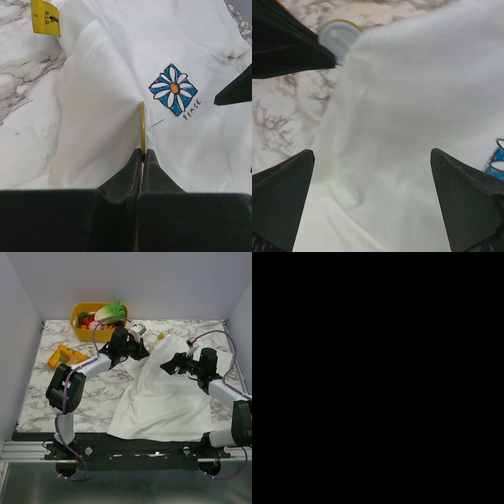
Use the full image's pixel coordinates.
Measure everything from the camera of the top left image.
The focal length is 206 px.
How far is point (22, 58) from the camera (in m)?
0.271
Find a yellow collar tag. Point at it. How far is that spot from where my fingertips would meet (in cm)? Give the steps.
Where the fingertips would meet: pixel (144, 154), depth ~ 14.9 cm
Yellow collar tag: pixel (46, 17), depth ~ 23.3 cm
Ahead = object depth - fingertip depth = 23.3 - 14.9 = 8.4 cm
Right of the fingertips ~ -11.7 cm
Down from the fingertips ~ -14.7 cm
Straight-line distance = sqrt(ahead**2 + right**2 + down**2) = sqrt(8.4**2 + (-11.7)**2 + (-14.7)**2) = 20.6 cm
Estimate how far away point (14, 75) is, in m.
0.262
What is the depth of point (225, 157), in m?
0.349
